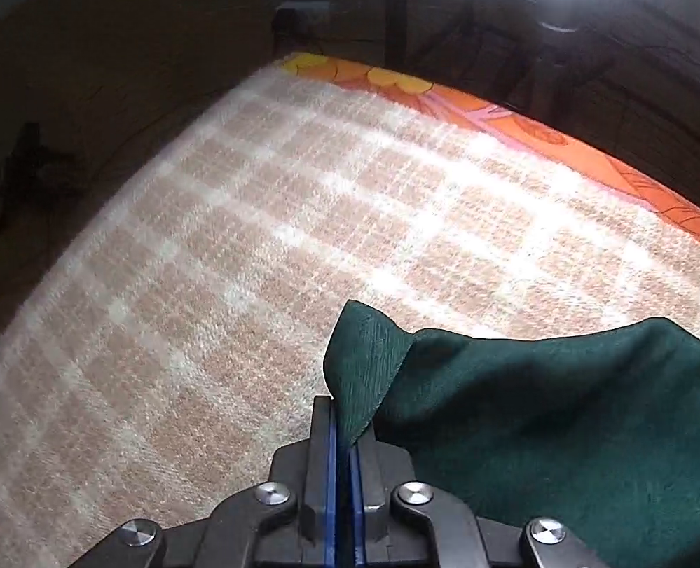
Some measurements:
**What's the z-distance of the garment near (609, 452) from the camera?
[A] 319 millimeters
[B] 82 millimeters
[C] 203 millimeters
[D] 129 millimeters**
D

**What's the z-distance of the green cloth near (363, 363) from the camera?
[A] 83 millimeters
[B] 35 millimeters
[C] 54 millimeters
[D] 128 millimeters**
D

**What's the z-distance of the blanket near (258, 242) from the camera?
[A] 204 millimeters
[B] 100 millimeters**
A

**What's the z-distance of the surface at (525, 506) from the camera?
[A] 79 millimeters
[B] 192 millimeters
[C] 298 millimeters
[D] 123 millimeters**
D

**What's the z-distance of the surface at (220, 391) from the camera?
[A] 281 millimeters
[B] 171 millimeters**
B

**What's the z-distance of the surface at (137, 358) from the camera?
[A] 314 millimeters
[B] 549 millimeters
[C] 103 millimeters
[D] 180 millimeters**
D

